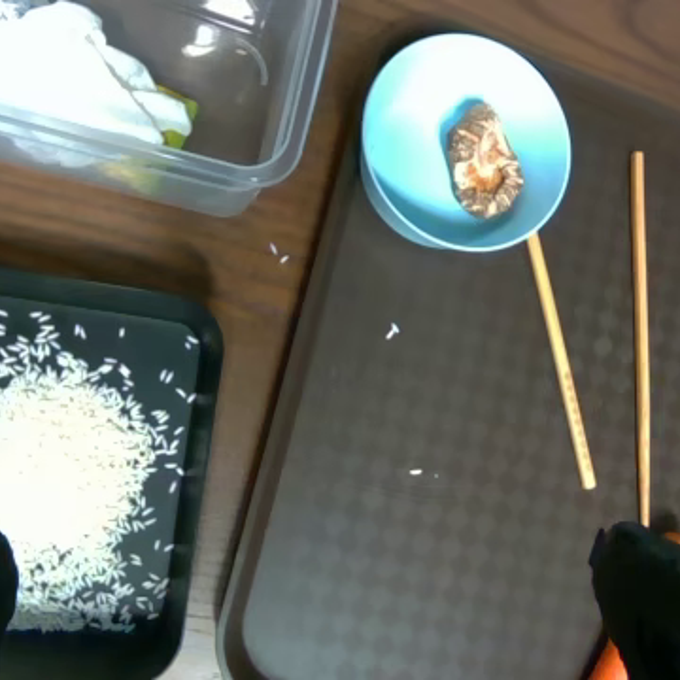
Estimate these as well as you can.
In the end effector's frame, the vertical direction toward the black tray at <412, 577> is down.
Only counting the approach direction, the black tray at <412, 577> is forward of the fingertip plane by 18.7 cm.
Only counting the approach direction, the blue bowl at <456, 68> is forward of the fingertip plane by 31.8 cm.
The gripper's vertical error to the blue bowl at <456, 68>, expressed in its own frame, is 5.8 cm up.
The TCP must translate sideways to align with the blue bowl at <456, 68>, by 8.7 cm to the right.
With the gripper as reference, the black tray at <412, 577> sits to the right.
